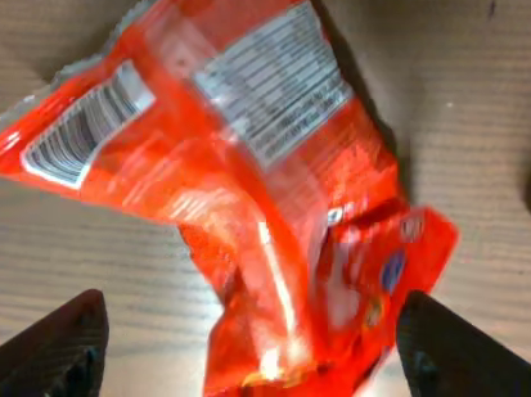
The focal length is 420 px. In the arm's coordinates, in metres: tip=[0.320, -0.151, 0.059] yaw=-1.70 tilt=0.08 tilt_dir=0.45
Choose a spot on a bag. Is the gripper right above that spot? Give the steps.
Bag: at (201, 131)
Where the gripper would land: (255, 186)
Gap right in the image ≈ -0.014 m
Gap up in the image ≈ 0.032 m
Image right, in the arm's axes = (cos(yaw), sin(yaw)) = (cos(-1.70), sin(-1.70)) = (-0.129, -0.992)
Image up, in the arm's axes = (-sin(yaw), cos(yaw)) = (0.992, -0.129)
Move = gap right × image right + gap up × image up = -0.014 × (-0.129, -0.992) + 0.032 × (0.992, -0.129) = (0.034, 0.010) m
Goal = tip + move = (0.320, -0.151) + (0.034, 0.010) = (0.354, -0.141) m
Distance to move = √(0.034² + 0.010²) = 0.035 m
Lined up (within 0.02 m)? 0.035 ≥ 0.02, so no
